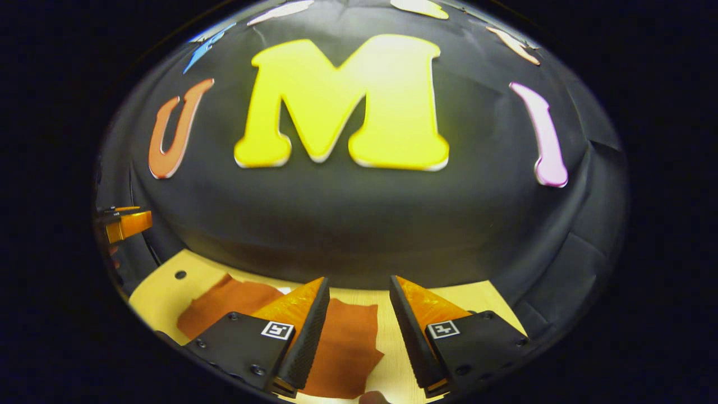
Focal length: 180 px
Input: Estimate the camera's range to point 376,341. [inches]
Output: About 10.2 inches.
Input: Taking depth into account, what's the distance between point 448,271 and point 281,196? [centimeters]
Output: Straight line: 39.2 centimeters.
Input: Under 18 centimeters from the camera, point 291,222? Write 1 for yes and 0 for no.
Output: 0
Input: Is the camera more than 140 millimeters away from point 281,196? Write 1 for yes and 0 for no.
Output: 1
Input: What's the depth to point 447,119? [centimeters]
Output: Approximately 22.3 centimeters.
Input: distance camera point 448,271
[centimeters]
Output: The depth is 35.6 centimeters.
